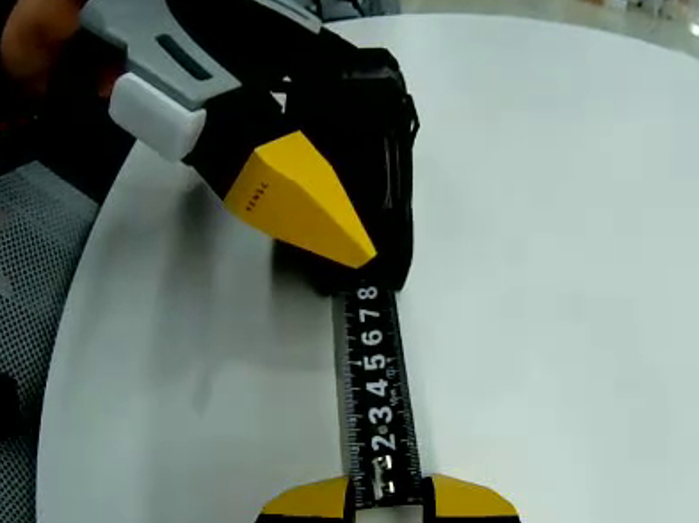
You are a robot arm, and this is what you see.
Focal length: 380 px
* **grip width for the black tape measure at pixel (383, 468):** 2.4 centimetres.
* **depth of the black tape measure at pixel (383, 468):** 10.9 centimetres.
